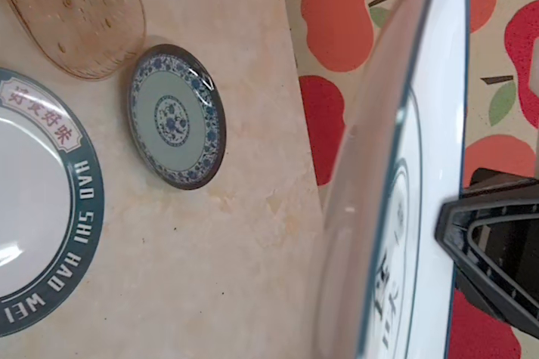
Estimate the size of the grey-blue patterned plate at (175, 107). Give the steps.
Actual size ≈ 14.8 cm
Edge pixels: (176, 46), (176, 187)
Apparent size = 187 - 46 = 141 px
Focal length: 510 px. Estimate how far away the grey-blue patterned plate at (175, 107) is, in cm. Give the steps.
Depth = focal length · actual size / apparent size = 510 · 14.8 / 141 = 53.5 cm
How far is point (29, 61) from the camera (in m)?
0.428
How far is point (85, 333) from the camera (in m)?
0.420
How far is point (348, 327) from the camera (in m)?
0.074
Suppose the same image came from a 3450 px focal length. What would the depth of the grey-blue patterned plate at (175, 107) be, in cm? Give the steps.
Depth = focal length · actual size / apparent size = 3450 · 14.8 / 141 = 362.1 cm
